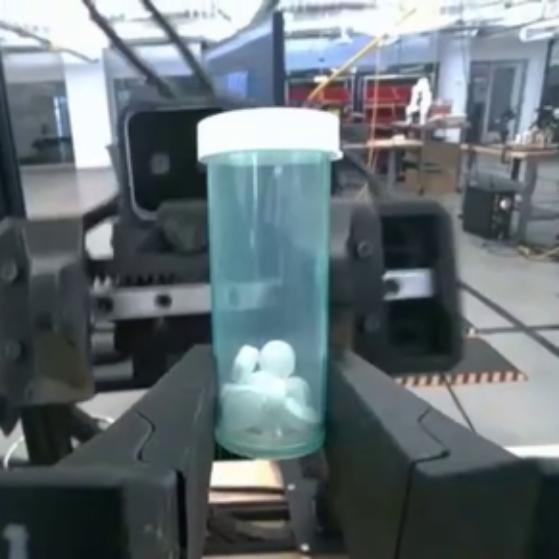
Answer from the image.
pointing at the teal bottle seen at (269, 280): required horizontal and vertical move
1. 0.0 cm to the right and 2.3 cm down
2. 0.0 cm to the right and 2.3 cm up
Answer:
2
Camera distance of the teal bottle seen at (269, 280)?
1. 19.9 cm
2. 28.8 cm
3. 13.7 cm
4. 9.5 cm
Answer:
4
